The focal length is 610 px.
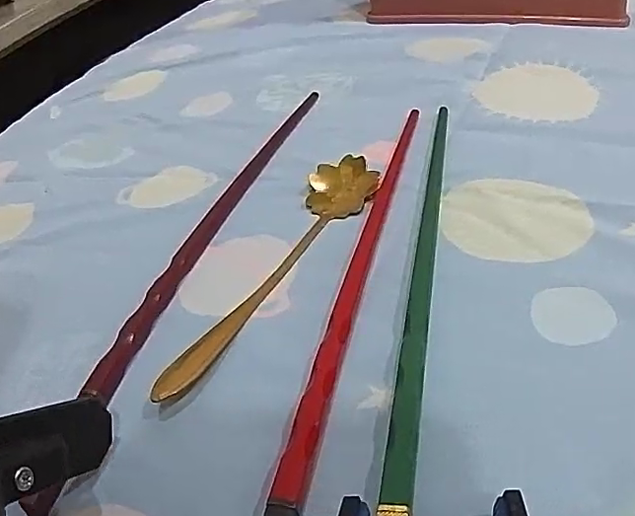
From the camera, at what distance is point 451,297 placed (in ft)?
0.580

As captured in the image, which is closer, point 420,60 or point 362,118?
point 362,118

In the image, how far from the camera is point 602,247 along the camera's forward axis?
0.601 feet

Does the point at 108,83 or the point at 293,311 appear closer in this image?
the point at 293,311

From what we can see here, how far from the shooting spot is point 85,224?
0.257m

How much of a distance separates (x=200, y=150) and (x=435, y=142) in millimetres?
112

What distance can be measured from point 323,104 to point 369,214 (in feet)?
0.370

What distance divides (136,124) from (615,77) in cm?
26.2

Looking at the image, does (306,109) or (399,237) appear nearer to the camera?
(399,237)

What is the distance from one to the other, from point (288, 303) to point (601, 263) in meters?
0.099

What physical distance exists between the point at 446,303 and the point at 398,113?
134mm

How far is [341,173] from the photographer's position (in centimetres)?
22.8

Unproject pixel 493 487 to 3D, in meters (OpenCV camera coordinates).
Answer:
(0.038, 0.051, 0.125)

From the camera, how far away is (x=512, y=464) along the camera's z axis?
128mm

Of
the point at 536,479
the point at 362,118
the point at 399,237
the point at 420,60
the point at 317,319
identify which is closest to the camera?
the point at 536,479

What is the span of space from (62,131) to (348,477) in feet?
1.030

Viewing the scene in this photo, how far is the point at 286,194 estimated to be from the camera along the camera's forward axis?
240mm

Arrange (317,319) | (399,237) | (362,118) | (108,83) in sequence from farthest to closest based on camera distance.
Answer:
(108,83)
(362,118)
(399,237)
(317,319)

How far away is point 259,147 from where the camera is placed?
279 millimetres

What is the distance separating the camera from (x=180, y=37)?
0.479 meters

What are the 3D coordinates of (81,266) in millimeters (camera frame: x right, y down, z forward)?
(-94, 0, 231)

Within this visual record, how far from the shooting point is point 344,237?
211 millimetres

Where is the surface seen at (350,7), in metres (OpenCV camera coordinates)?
(0.019, -0.203, 0.466)
